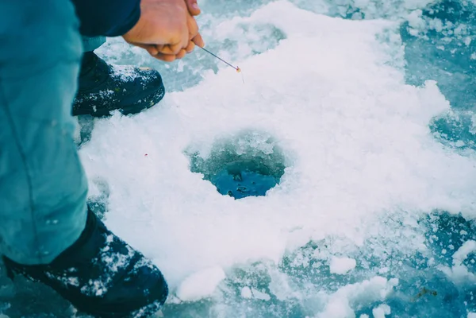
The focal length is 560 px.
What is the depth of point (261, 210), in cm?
111.5
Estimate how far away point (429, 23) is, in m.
1.490
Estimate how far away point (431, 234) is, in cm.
110.8
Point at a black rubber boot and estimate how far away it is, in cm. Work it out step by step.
Pixel: (115, 88)
Edge pixels: (78, 87), (164, 88)
Size in the image = √((164 - 78)² + (88 - 87)²) = 86 px
True size ≈ 19.0 cm
Depth = focal length · true size / size in the image = 560 · 19.0 / 86 = 123.7 cm
